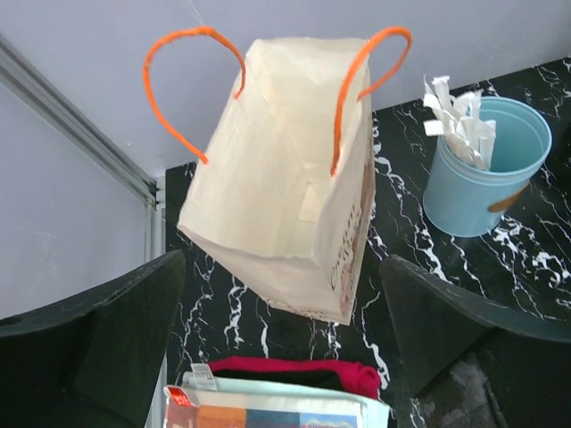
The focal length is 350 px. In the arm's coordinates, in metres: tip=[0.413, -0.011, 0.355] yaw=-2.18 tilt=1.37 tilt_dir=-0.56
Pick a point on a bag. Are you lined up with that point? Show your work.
Bag: pixel (278, 204)
Spot straight below the gripper: (343, 359)
Error right in the picture ~ -0.071 m
Error up in the picture ~ 0.192 m
Picture right, in the arm's axes = (cos(yaw), sin(yaw)) = (cos(-2.18), sin(-2.18)) = (-0.572, -0.820)
Picture up, in the arm's axes = (-sin(yaw), cos(yaw)) = (0.820, -0.572)
Move = error right * picture right + error up * picture up = -0.071 * (-0.572, -0.820) + 0.192 * (0.820, -0.572) = (0.198, -0.052) m
Target = tip + move = (0.413, -0.011) + (0.198, -0.052) = (0.611, -0.063) m
Distance to move = sqrt(0.198**2 + (-0.052)**2) = 0.205 m
Lined up (within 0.02 m)? 0.205 >= 0.02, so no
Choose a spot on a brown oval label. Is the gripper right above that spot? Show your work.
Brown oval label: pixel (504, 204)
Spot straight below the gripper: (343, 359)
Error right in the picture ~ 0.202 m
Error up in the picture ~ 0.152 m
Picture right, in the arm's axes = (cos(yaw), sin(yaw)) = (cos(-2.18), sin(-2.18)) = (-0.572, -0.820)
Picture up, in the arm's axes = (-sin(yaw), cos(yaw)) = (0.820, -0.572)
Move = error right * picture right + error up * picture up = 0.202 * (-0.572, -0.820) + 0.152 * (0.820, -0.572) = (0.009, -0.253) m
Target = tip + move = (0.413, -0.011) + (0.009, -0.253) = (0.422, -0.264) m
Distance to move = sqrt(0.009**2 + (-0.253)**2) = 0.253 m
Lined up (within 0.02 m)? 0.253 >= 0.02, so no
